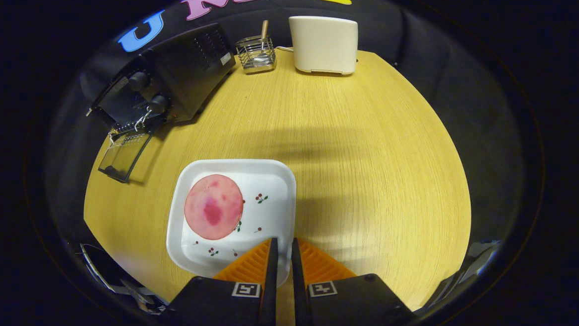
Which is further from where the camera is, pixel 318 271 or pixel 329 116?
pixel 329 116

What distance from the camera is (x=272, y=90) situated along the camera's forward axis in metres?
0.281

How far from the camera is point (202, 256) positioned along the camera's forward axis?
143 millimetres

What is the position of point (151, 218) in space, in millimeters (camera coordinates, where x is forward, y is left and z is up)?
(179, 227, -99)

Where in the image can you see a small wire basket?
(256,54)

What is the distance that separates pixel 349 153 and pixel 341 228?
104 millimetres

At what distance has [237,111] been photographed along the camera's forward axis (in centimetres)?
26.2

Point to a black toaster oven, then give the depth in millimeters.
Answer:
[172, 81], 171 millimeters

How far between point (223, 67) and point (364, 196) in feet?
1.335

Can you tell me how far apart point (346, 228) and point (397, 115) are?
22.1 centimetres

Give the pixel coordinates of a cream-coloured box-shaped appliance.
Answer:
[324,44]

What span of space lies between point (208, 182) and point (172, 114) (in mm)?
172

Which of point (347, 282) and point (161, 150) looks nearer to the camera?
point (347, 282)

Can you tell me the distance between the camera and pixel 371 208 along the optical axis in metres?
0.157

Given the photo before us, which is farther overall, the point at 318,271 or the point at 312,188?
the point at 312,188

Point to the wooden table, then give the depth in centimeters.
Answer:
[351,153], 19.4 centimeters

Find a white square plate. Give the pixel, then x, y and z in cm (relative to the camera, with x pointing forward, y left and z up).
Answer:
(262, 188), at (18.3, 3.1, -3.3)

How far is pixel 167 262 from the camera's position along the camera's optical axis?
14.1 centimetres

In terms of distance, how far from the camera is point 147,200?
19.8 cm

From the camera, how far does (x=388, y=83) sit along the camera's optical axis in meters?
0.272

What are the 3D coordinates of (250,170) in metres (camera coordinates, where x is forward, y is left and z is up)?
(0.191, 0.046, -0.011)

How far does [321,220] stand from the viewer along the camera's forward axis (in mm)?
159
